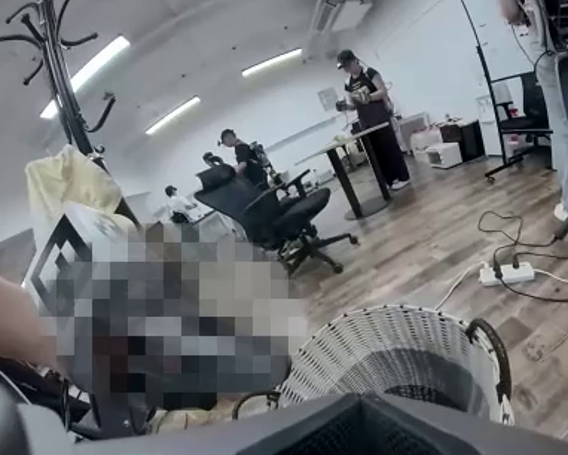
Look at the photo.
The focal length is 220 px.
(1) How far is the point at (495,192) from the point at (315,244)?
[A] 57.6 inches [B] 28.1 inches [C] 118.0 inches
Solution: A
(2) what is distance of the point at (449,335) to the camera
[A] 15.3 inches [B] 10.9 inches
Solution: B
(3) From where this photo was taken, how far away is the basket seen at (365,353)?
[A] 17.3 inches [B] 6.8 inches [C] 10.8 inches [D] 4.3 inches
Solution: A
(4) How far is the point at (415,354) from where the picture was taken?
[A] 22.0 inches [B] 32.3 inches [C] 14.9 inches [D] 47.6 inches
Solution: C
